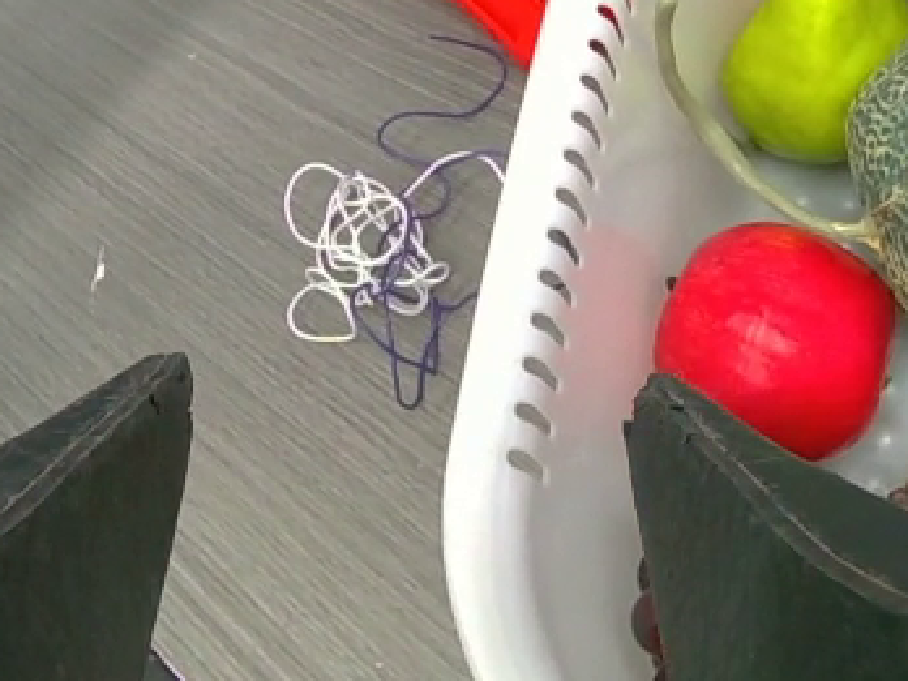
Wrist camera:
Operator: If the photo is rotated 90 degrees clockwise, which ends up farther left: the red apple at (776, 335) or the pear at (812, 35)?
Robot: The red apple.
Operator: Rotating the image by a half turn, which half holds the pear at (812, 35), right or left?
Robot: Left.
Operator: Measuring the red apple at (776, 335)'s sideways offset from the gripper along the camera's left-to-right axis, is it positive or negative?
Robot: Positive.
Operator: Would shifting the gripper to the right, as the camera sees it, shrink its sideways misalignment with the red apple at (776, 335)?
Robot: Yes.
Operator: Should a hand pushing the pear at (812, 35) toward the gripper rest on its left side, camera's view?
Robot: No.
